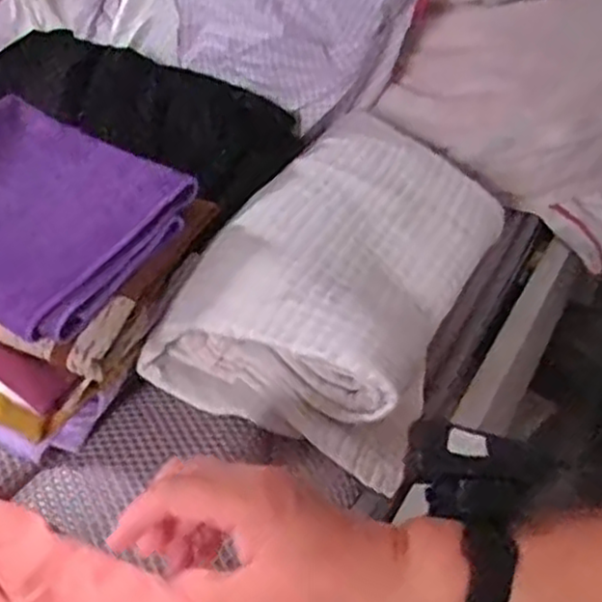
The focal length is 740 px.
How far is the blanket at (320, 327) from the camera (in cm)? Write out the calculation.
Endpoints: (398, 130), (261, 427)
Physical size: about 24.2 cm
Apparent size = sqrt((398 - 261)^2 + (427 - 130)^2) = 327 px
Depth = focal length * physical size / apparent size = 740 * 24.2 / 327 = 54.8 cm
